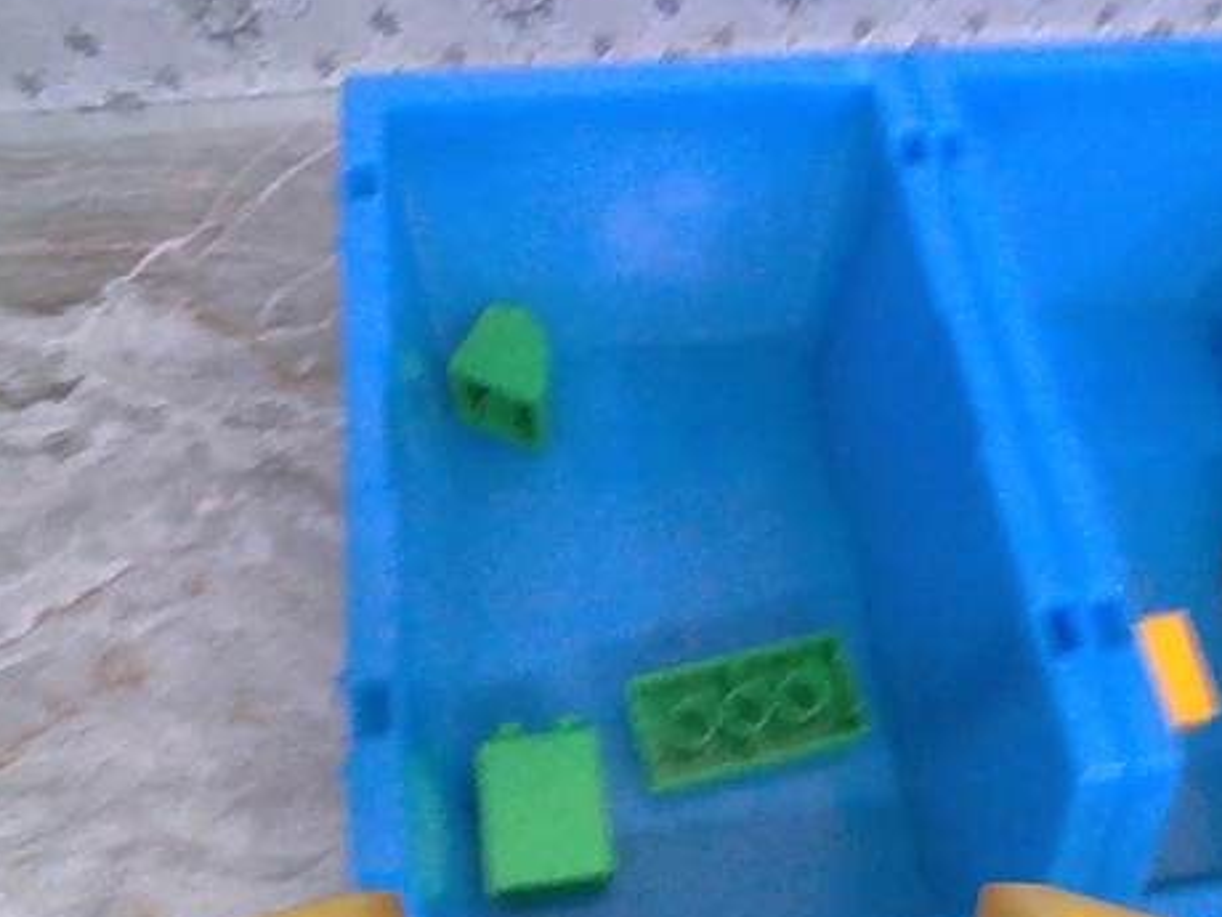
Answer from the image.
From the image, the width of the small green brick seen at column 543, row 806 is estimated at 0.033 meters.
